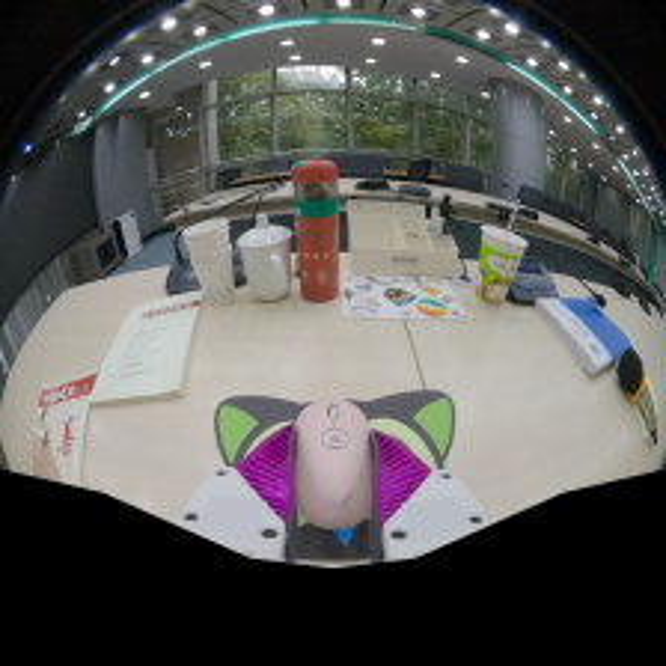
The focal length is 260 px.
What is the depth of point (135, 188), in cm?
303.9
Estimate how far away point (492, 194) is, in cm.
312.5
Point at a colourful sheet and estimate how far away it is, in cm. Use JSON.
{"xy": [402, 298], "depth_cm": 42.7}
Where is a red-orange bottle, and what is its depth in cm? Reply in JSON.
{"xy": [316, 233], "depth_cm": 34.9}
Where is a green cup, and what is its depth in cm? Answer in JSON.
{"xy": [500, 266], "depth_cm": 34.9}
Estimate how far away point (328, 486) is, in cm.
11.5
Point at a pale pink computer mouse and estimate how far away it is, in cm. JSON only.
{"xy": [331, 456], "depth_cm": 12.7}
